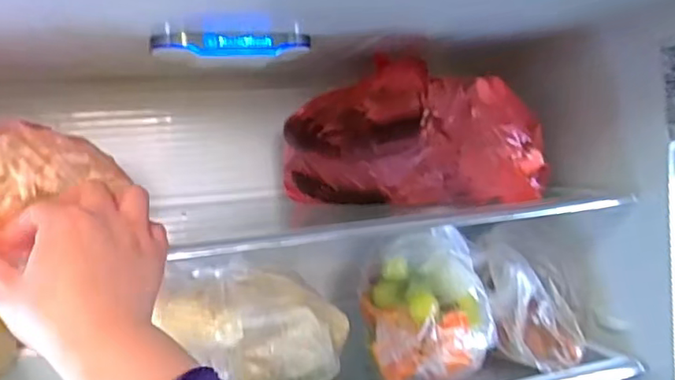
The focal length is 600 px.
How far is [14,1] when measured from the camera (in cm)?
64.4

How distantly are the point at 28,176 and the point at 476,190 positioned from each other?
357mm

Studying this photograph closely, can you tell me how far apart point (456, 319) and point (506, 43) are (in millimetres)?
296

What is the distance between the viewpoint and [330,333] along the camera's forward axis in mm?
559

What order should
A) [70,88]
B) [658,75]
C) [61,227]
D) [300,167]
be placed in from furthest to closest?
[70,88] → [300,167] → [658,75] → [61,227]

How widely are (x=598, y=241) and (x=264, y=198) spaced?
0.417 meters

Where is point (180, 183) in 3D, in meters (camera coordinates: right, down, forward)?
(-0.206, -0.009, 0.793)

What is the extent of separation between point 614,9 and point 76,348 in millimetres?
503

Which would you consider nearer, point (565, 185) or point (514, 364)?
point (514, 364)

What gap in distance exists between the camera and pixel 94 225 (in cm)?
35.5

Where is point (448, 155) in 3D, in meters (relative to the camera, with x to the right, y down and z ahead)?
(0.098, -0.031, 0.523)

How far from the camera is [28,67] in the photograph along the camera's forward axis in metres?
0.685

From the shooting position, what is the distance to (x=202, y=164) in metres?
0.788

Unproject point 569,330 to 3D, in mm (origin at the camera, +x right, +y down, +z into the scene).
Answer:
(221, 134, 563)

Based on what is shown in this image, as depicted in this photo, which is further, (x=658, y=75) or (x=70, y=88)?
(x=70, y=88)

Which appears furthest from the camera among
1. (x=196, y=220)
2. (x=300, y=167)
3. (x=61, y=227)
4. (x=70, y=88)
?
(x=196, y=220)

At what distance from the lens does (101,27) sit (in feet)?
2.282

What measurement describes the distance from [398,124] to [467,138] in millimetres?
71

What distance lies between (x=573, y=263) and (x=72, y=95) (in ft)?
1.977

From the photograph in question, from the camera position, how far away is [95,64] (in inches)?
28.10

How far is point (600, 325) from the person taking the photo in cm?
59.8

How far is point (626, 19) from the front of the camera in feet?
1.711
